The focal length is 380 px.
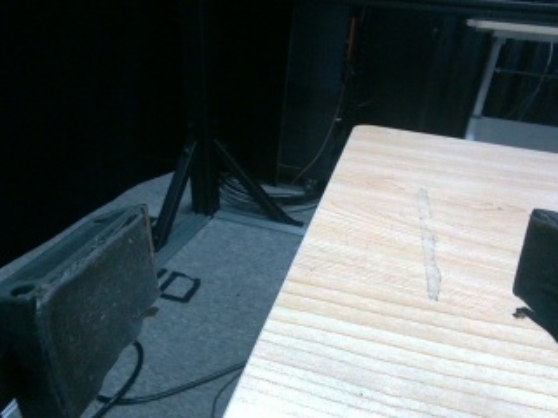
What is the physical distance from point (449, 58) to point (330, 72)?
0.37 m

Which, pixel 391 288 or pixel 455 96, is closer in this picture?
pixel 391 288

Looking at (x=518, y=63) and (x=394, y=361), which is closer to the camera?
(x=394, y=361)

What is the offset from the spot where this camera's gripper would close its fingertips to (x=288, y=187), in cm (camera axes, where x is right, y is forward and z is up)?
(2.4, 136.8, 9.2)

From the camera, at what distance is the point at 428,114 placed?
1.20 metres

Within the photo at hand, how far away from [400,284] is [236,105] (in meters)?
1.18

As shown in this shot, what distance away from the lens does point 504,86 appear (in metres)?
1.12

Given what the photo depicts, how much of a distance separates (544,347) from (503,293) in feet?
0.13

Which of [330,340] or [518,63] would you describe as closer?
[330,340]

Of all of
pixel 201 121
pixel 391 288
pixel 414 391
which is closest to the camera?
pixel 414 391

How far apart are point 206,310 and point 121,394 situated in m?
0.26

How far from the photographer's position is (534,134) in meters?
1.13

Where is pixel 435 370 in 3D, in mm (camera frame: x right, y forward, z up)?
(72, 170, -75)

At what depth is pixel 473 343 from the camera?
184 millimetres

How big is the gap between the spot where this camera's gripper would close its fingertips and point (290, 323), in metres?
0.10

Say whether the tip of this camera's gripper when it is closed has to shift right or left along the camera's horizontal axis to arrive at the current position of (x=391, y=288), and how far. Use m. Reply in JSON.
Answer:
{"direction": "right", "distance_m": 0.050}

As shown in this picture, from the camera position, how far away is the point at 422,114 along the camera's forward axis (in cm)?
120.3

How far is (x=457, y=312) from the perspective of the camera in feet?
0.67

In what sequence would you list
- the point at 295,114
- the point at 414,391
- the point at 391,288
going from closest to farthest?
1. the point at 414,391
2. the point at 391,288
3. the point at 295,114

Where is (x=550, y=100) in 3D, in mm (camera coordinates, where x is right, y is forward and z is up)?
(831, 1106, 334)

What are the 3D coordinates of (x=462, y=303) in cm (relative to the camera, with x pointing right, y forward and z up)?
(10.5, 20.9, -5.4)

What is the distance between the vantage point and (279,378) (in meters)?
0.16

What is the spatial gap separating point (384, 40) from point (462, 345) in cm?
114.4

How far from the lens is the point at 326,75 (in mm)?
1246

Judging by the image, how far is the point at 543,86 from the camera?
1097 mm

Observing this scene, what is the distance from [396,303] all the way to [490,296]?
0.06m

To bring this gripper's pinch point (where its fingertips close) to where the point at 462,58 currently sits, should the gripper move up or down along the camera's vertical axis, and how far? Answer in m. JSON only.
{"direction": "up", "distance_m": 0.461}
